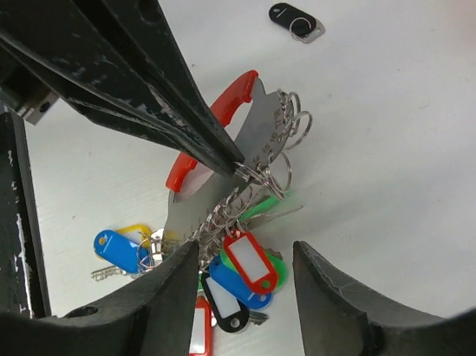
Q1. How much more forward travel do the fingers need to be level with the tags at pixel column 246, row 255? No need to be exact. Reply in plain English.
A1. The approach depth from the fingertips to the tags at pixel column 246, row 255 is about 4 cm.

